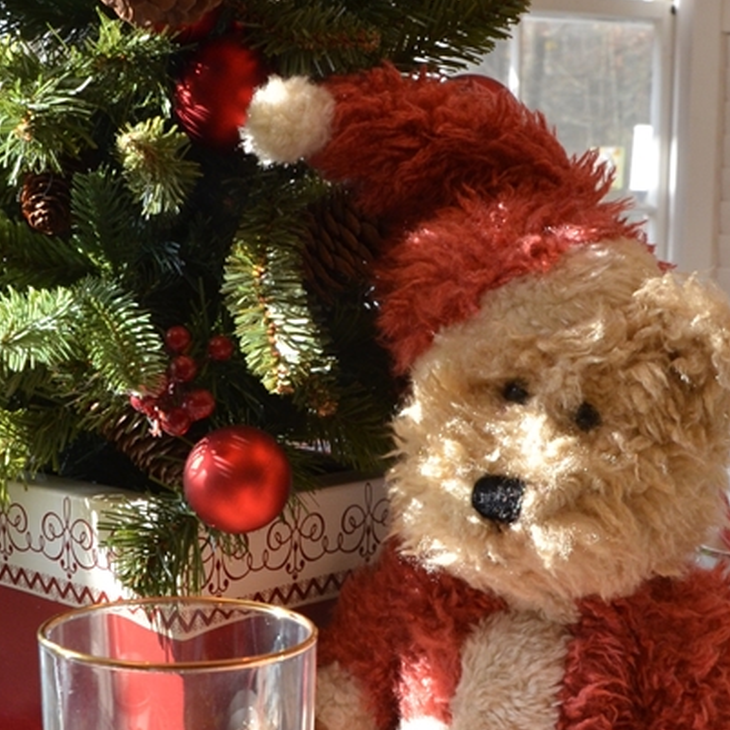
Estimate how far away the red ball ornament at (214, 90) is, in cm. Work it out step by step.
Opposite edges: (238, 39), (195, 138)
True span: about 4.5 cm
Span in pixels = sqrt((238 - 195)^2 + (138 - 39)^2) = 108 px
Focal length: about 1420 px
Depth = focal length * true span / span in pixels = 1420 * 4.5 / 108 = 59.2 cm
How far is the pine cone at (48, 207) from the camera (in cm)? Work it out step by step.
Opposite edges: (45, 171), (45, 235)
True span: about 2.9 cm
Span in pixels = 235 - 171 = 64 px
Depth = focal length * true span / span in pixels = 1420 * 2.9 / 64 = 64.3 cm
